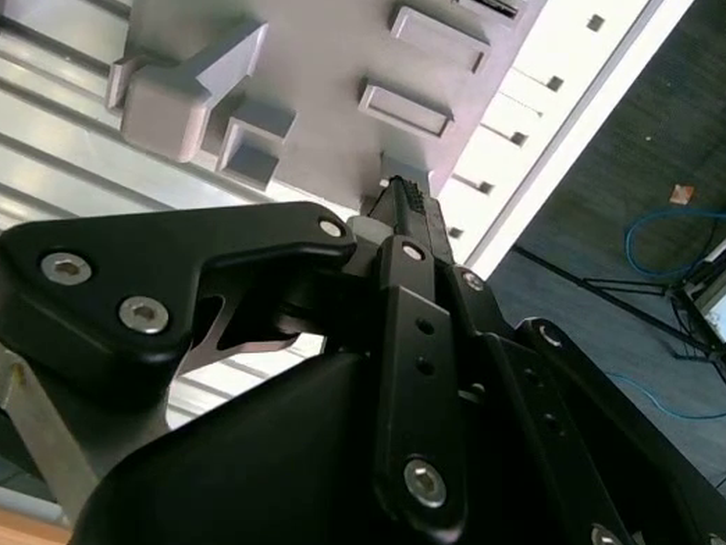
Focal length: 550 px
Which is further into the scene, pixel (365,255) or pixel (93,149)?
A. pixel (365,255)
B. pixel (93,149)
B
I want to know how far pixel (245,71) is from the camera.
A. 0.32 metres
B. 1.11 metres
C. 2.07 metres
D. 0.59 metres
A
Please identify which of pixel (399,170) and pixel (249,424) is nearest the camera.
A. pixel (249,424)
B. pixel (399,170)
A
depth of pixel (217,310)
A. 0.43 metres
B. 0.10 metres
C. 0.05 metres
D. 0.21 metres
B
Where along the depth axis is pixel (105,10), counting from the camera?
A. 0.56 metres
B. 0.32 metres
B
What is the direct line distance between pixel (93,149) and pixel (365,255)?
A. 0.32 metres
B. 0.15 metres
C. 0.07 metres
A
